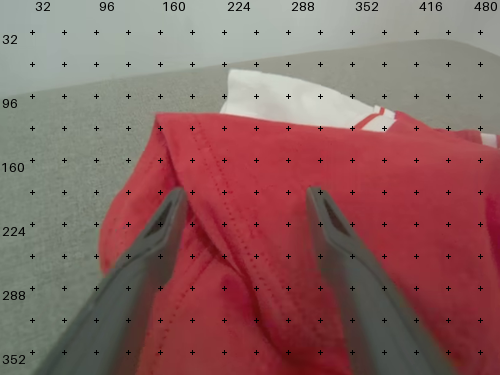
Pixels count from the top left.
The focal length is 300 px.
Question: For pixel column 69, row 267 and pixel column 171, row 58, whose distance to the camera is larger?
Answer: pixel column 171, row 58

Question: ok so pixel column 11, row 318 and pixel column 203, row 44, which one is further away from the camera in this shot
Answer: pixel column 203, row 44

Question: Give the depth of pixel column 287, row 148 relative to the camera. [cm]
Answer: ~13.8cm

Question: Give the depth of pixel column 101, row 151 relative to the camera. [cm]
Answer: ~20.3cm

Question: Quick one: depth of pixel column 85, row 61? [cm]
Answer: ~42.5cm

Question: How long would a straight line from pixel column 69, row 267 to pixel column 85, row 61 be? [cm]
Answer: ~39.5cm

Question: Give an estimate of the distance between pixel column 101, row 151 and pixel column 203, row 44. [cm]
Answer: ~35.5cm

